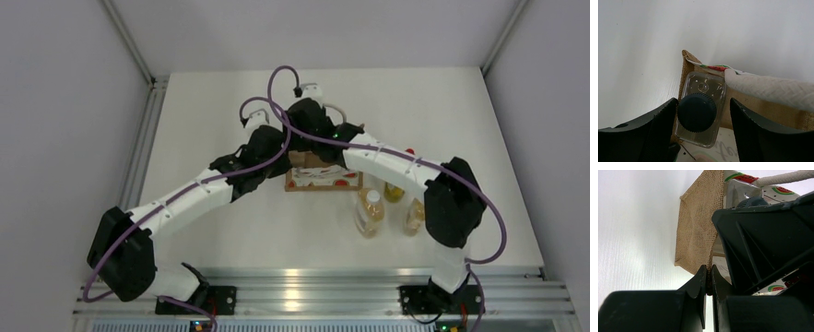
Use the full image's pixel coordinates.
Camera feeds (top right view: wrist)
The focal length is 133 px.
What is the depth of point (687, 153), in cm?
16.8
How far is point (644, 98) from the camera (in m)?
0.324
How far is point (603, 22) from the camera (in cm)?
36.0
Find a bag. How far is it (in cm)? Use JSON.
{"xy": [686, 72], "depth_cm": 14.3}
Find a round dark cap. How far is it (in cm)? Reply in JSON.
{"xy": [697, 112], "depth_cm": 11.4}
